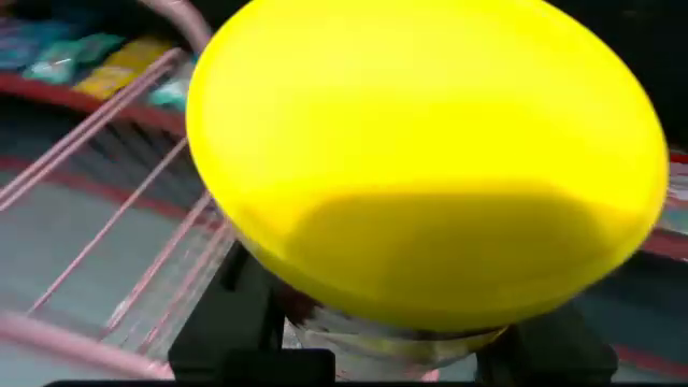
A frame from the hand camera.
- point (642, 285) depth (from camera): 102.7cm.
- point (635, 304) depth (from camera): 100.2cm.
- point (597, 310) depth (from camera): 99.6cm.
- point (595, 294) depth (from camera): 100.4cm.
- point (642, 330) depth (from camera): 97.3cm.
